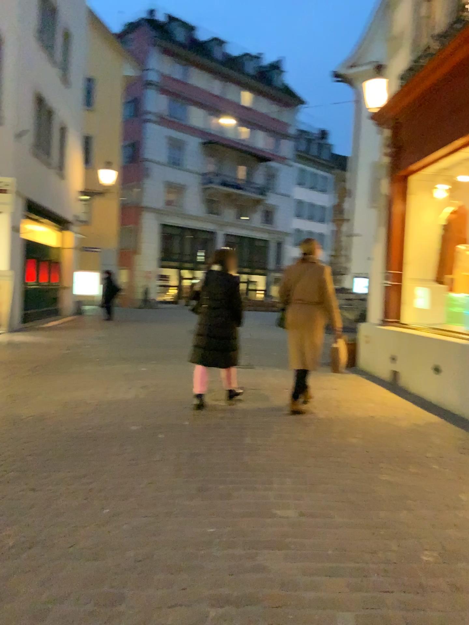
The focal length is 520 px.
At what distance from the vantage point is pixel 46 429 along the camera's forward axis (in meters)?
4.22

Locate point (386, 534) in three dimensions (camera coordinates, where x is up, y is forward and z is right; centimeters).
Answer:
(-110, 250, 73)

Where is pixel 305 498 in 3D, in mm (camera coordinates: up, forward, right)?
(-1088, 2934, 406)

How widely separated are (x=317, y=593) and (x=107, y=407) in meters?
3.30

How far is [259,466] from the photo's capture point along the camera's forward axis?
11.3 feet

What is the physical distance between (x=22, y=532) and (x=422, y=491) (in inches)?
86.1

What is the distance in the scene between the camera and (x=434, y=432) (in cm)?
423

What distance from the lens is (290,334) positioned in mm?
4945

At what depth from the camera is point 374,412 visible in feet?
16.0

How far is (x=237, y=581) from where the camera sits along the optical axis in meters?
2.12

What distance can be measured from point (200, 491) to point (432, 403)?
2817 millimetres

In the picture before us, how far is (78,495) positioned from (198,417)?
1.85 m

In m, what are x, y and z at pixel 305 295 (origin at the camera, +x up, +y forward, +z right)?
(0.10, 4.91, 0.68)

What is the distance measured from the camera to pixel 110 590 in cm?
206

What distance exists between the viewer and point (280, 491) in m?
3.04

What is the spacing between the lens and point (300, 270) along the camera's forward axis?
4.97 metres

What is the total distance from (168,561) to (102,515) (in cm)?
60
